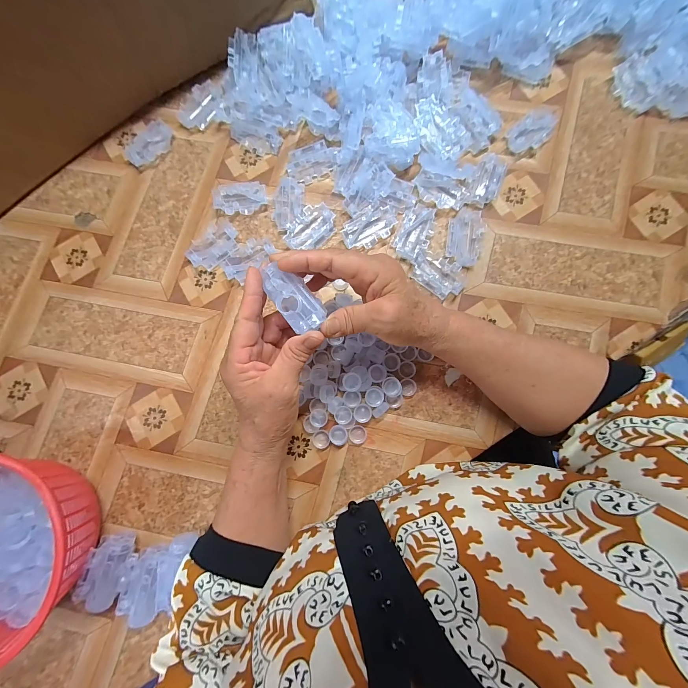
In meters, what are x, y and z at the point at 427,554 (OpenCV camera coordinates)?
(0.057, 0.142, 0.198)

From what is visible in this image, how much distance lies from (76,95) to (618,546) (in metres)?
0.683

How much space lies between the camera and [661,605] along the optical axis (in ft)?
0.468

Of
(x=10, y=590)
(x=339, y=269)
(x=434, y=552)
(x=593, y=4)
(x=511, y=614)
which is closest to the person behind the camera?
(x=511, y=614)

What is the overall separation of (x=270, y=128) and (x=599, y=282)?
460 mm

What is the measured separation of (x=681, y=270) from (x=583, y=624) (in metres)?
0.424

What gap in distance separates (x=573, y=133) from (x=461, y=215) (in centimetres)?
19.8

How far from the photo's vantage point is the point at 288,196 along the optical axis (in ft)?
1.237

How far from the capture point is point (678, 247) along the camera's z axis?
1.188 ft

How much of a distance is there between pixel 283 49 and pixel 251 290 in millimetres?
358

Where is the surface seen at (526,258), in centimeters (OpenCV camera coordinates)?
(22.8, -10.7, 36.6)

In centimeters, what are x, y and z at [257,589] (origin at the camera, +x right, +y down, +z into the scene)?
(-7.4, 21.0, 25.1)

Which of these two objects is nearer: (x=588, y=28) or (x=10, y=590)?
(x=10, y=590)

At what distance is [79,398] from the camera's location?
0.357 meters

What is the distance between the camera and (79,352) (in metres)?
0.363

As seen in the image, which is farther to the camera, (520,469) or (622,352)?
(622,352)

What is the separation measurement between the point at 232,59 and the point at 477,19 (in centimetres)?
31.2

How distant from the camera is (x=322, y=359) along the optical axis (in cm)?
35.2

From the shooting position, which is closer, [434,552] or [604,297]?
[434,552]

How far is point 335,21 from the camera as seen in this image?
35.7cm

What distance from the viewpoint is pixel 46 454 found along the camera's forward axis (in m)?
0.349

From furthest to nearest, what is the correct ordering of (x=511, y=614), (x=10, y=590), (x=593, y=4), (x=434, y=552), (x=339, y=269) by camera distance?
(x=593, y=4), (x=10, y=590), (x=339, y=269), (x=434, y=552), (x=511, y=614)

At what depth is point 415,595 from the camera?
184 millimetres
